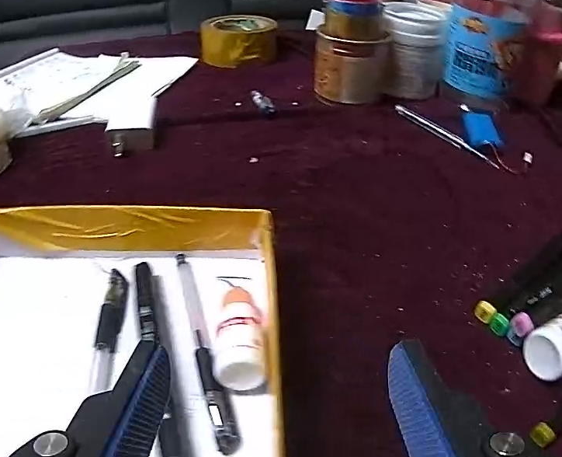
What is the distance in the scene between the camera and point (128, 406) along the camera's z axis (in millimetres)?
88

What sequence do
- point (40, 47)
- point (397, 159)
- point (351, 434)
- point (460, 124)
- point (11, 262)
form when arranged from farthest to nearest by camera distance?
point (40, 47) → point (460, 124) → point (397, 159) → point (11, 262) → point (351, 434)

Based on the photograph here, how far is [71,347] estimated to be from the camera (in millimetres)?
261

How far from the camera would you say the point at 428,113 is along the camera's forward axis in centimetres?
52.2

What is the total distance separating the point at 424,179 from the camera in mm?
421

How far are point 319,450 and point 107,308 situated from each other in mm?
150

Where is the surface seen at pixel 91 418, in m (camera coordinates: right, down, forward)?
(-0.037, 0.037, 0.083)

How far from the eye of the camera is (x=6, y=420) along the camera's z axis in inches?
8.58

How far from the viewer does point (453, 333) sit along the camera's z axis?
0.934ft

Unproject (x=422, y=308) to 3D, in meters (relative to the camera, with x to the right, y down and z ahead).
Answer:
(0.092, 0.052, 0.301)

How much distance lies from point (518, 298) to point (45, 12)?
61.99 inches

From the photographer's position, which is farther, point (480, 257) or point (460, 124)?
point (460, 124)

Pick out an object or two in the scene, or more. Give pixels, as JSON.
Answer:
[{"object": "yellow-rimmed tray", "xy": [267, 311]}]

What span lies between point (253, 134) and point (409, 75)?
8.12 inches

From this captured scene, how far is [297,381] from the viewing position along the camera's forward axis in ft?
0.840

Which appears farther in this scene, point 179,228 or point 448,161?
point 448,161

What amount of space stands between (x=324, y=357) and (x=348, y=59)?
0.338m

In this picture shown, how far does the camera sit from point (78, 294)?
0.293 meters
